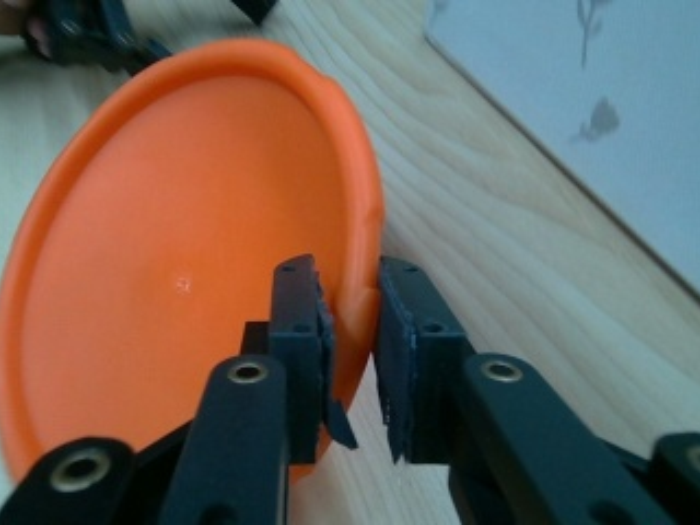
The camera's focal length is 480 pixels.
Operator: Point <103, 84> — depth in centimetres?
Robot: 26.3 centimeters
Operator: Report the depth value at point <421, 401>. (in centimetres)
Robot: 7.6 centimeters
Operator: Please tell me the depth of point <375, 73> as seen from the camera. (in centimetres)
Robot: 25.5 centimeters
